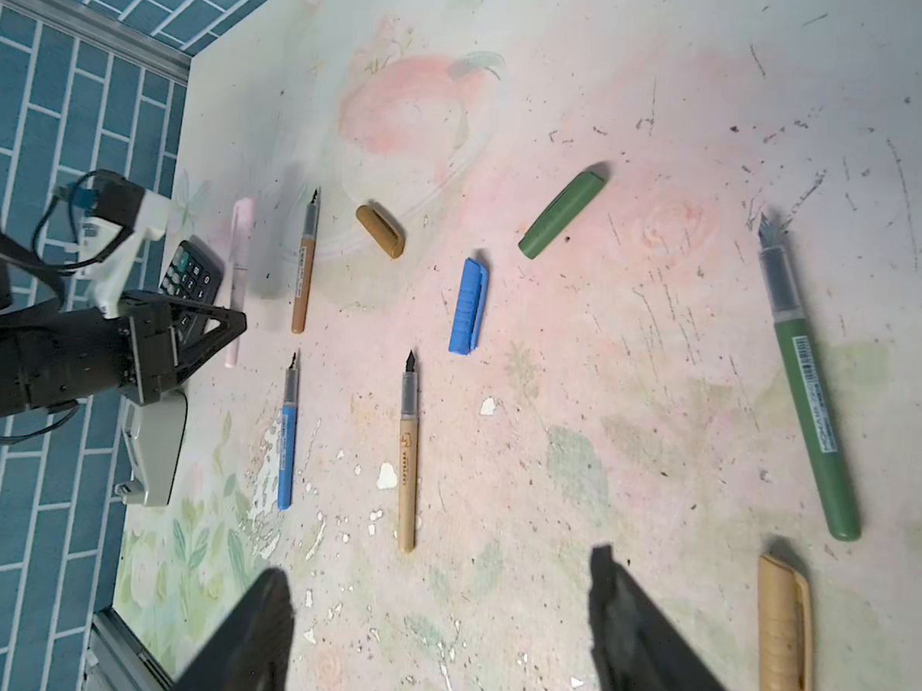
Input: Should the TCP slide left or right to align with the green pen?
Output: right
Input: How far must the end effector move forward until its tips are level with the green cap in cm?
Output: 22.1 centimeters
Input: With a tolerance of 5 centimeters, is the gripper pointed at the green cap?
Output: no
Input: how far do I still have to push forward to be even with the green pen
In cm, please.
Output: 10.6 centimeters
